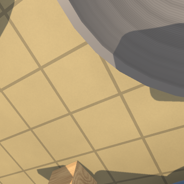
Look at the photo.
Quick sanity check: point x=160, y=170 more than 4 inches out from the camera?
yes
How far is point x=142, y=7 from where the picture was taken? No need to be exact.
approx. 3 inches
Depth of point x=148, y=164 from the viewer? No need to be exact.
approx. 5 inches
